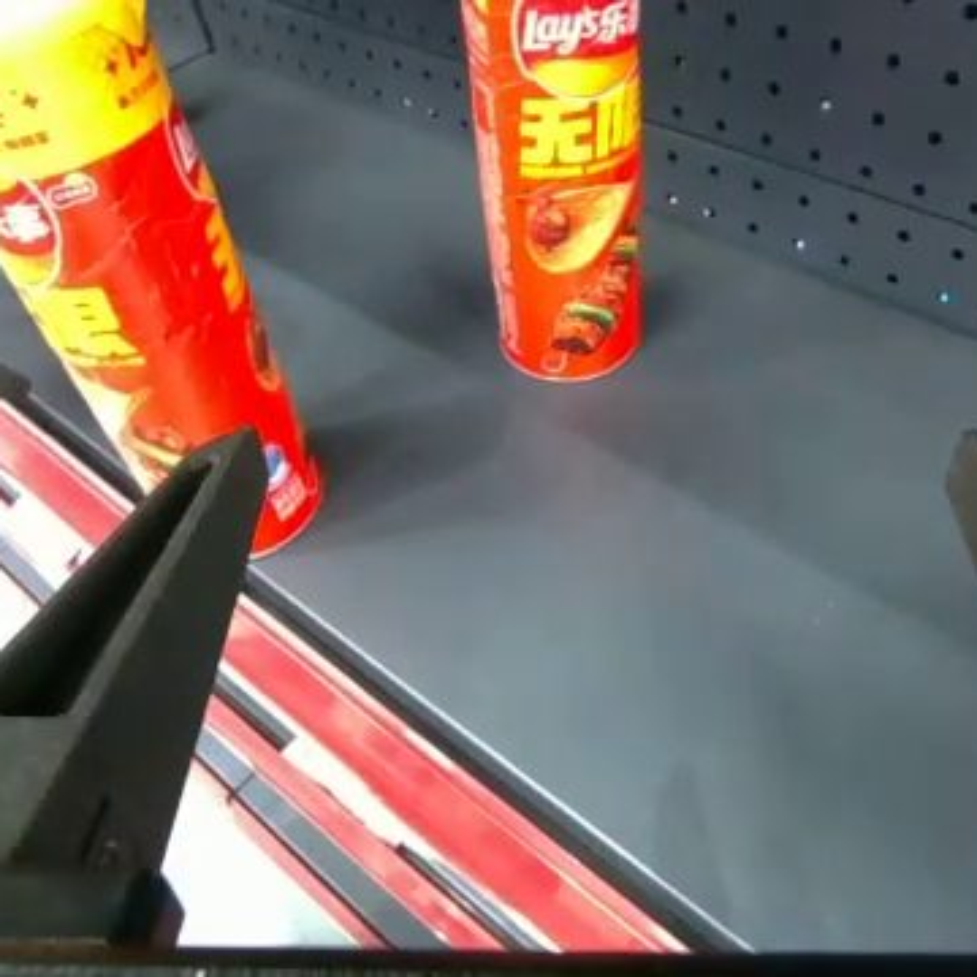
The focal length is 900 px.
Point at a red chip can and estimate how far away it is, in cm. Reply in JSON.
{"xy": [28, 82], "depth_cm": 20.6}
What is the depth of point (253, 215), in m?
0.524
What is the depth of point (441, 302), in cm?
46.0
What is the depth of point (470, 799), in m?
0.305
